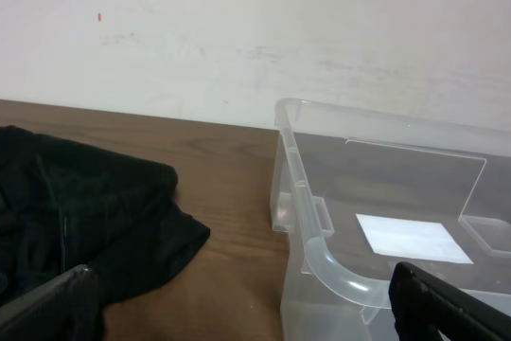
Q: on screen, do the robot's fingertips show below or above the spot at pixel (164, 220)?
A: below
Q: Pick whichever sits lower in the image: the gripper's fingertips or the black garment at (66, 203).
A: the gripper's fingertips
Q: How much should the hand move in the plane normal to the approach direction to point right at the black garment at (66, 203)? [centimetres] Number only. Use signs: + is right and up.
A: [-13.5, -5.7]
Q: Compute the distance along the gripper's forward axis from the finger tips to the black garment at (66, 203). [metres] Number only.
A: 0.135
